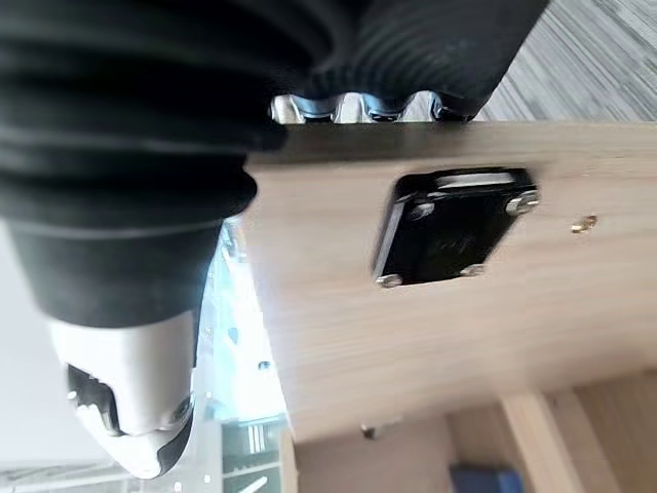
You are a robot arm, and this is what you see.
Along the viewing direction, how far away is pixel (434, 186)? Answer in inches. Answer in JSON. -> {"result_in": 3.4}
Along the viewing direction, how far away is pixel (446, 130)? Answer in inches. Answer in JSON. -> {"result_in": 3.8}
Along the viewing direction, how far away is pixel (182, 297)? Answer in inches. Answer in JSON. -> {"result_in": 3.2}
